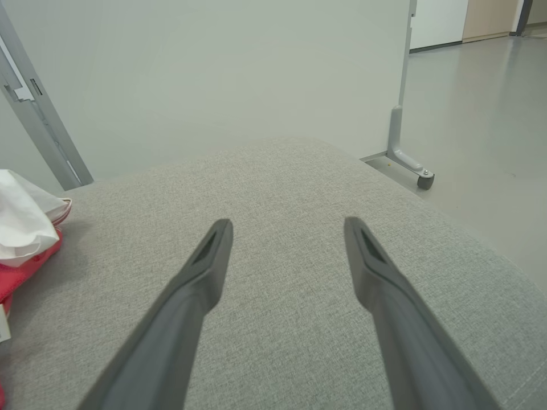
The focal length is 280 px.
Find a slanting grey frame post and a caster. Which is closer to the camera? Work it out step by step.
Slanting grey frame post: at (34, 109), depth ≈ 60.4 cm
Caster: at (424, 181), depth ≈ 97.0 cm
Comparison: 60.4 < 97.0
Closer: slanting grey frame post
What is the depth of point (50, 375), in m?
0.186
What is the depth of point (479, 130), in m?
1.364
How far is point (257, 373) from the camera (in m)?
0.184
